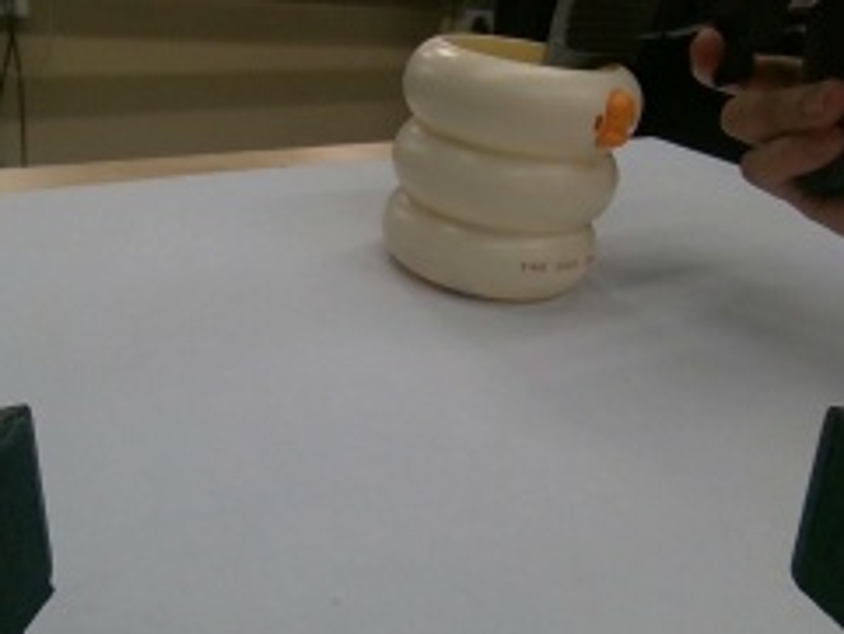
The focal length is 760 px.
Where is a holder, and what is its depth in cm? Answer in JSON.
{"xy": [506, 166], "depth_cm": 31.2}
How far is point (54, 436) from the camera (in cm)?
22.9
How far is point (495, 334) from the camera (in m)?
0.320
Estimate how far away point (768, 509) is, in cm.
24.0
